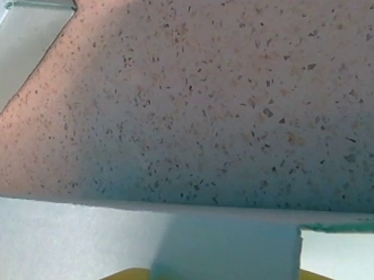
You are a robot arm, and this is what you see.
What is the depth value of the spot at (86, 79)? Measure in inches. 10.7
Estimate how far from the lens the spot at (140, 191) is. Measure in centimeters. 25.5
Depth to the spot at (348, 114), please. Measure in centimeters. 16.7
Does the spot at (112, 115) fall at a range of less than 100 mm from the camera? No.
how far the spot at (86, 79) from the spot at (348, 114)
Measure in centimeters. 16.4
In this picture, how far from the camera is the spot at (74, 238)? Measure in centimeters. 11.5
